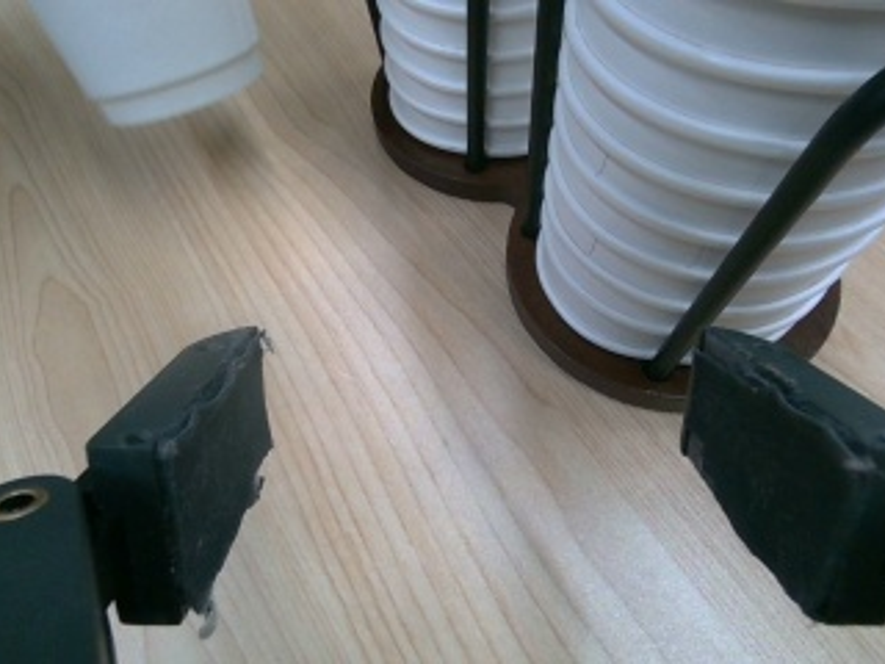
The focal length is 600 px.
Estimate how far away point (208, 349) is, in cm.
9.1
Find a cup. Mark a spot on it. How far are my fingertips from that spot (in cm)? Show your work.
Where the fingertips would meet: pixel (474, 366), depth ≈ 11.2 cm
Cup: pixel (159, 56), depth ≈ 19.2 cm
Ahead = object depth − fingertip depth = 19.2 − 11.2 = 8.0 cm
Right of the fingertips ≈ -9.5 cm
Down from the fingertips ≈ -9.5 cm
Distance = √(ahead² + right² + down²) = √(8.0² + (-9.5)² + (-9.5)²) = 15.6 cm
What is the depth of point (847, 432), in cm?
6.7
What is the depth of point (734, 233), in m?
0.13
